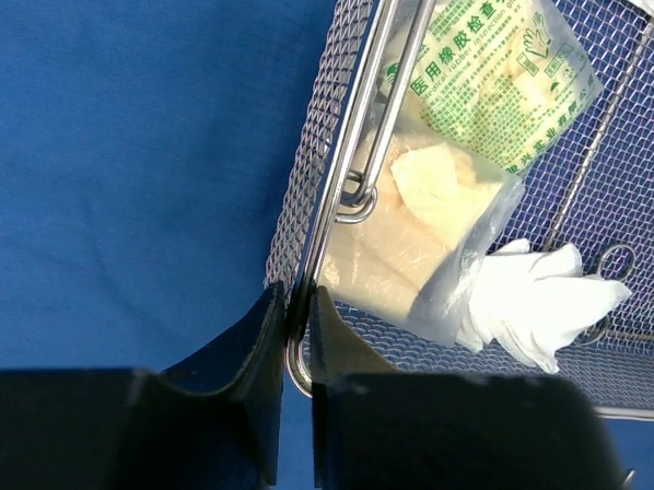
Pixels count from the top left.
- the spot at pixel (23, 240)/the spot at pixel (360, 174) farther from lens: The spot at pixel (23, 240).
- the spot at pixel (175, 95) minus the spot at pixel (261, 316) depth: 5.9 cm.
- depth order the spot at pixel (389, 357) vs the spot at pixel (530, 464) - farther: The spot at pixel (389, 357).
- camera depth of the spot at pixel (120, 106): 16.4 cm.
